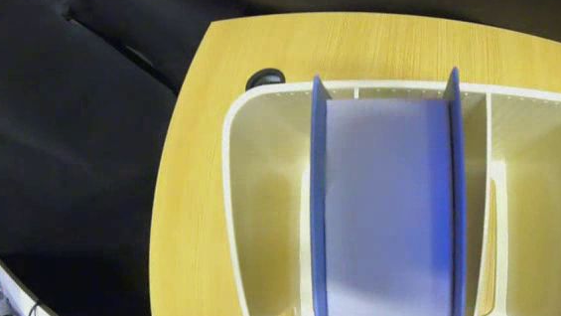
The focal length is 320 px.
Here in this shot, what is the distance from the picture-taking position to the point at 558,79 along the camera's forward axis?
283 mm

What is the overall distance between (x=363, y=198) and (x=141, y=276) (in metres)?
0.877

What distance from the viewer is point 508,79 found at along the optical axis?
30.2 centimetres

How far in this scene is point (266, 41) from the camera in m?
0.408

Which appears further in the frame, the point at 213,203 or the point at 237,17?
the point at 237,17

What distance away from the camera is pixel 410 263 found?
81 millimetres

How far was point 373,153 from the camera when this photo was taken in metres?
0.092

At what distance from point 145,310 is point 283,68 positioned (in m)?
0.875

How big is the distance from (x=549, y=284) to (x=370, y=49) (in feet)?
1.143

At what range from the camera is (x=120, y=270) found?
0.700 meters

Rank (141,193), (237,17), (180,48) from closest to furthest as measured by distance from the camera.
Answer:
(237,17)
(180,48)
(141,193)

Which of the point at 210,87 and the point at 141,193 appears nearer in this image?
the point at 210,87

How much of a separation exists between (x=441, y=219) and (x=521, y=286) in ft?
0.797

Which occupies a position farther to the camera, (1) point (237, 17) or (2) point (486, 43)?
(1) point (237, 17)

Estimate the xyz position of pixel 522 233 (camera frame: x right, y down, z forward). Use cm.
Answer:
(22.3, 7.5, 22.2)

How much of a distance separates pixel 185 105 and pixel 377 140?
37.0 centimetres

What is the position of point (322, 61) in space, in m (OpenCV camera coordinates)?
(0.043, -0.136, 0.374)

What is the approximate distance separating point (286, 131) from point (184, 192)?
0.655 feet

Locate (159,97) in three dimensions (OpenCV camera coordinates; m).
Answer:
(-0.297, -0.166, 0.707)

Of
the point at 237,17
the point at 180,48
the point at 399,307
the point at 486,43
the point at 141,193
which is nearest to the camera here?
the point at 399,307

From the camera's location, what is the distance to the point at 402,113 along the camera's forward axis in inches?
3.61

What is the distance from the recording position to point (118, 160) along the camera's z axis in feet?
2.117

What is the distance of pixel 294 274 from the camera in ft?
0.971
